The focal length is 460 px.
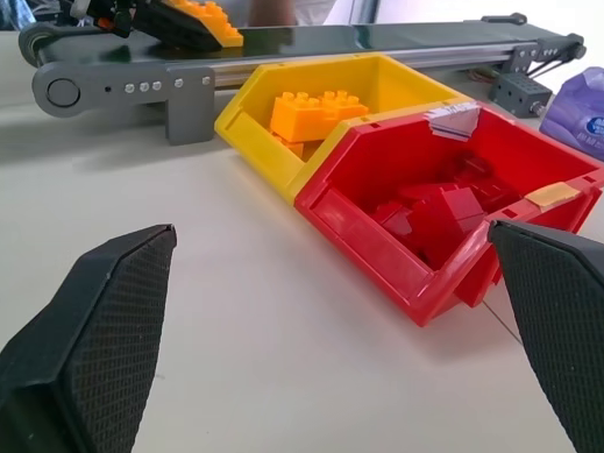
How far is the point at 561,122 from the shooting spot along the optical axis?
52.0 centimetres

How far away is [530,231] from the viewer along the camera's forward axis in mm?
90

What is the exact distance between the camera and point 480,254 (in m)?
0.24

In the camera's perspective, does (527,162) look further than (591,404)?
Yes

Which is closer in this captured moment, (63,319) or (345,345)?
(63,319)

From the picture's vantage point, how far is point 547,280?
83 mm

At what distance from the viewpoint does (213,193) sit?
0.35 meters

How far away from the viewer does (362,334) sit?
265 millimetres

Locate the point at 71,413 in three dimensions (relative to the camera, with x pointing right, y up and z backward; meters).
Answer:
(-0.030, -0.024, -0.059)

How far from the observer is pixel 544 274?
84mm

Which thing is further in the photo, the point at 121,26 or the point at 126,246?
the point at 121,26

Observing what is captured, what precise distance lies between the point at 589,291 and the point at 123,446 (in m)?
0.08

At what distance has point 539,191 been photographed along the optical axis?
0.881 feet

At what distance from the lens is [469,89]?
636mm

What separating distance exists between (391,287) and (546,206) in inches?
3.87

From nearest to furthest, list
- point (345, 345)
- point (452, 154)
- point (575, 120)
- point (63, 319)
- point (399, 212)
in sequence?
point (63, 319)
point (345, 345)
point (399, 212)
point (452, 154)
point (575, 120)

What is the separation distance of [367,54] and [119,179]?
0.26 meters

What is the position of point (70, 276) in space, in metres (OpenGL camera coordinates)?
(-0.037, -0.008, -0.073)

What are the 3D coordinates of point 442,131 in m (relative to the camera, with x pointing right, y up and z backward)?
(0.106, 0.072, -0.348)

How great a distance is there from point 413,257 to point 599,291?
7.35 inches

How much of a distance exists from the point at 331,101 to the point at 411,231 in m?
0.16

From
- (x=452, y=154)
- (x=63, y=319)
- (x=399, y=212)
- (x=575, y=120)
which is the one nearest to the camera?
(x=63, y=319)

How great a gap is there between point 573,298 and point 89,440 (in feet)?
0.25
